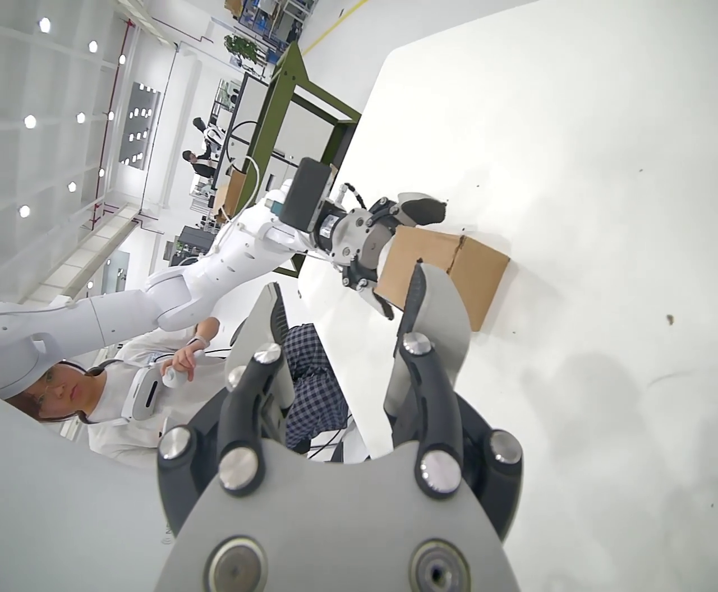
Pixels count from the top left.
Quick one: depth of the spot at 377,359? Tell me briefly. It's 0.40 m away.
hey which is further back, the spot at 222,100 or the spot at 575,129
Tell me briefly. The spot at 222,100 sits farther back.
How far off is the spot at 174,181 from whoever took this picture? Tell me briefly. That's 5.44 m.
